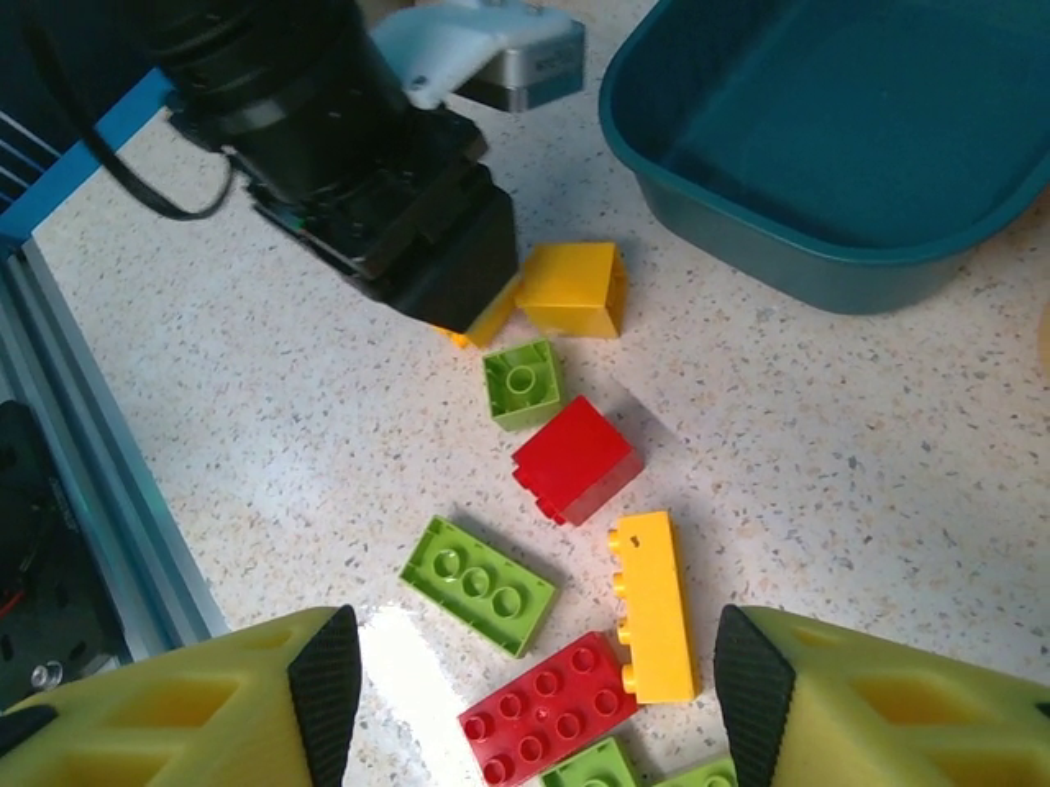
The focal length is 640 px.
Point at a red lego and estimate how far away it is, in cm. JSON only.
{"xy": [566, 715], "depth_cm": 22.6}
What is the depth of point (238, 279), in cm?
39.4
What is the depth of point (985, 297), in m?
0.251
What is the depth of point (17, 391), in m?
0.428
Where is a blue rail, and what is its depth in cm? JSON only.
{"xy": [99, 492], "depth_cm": 37.3}
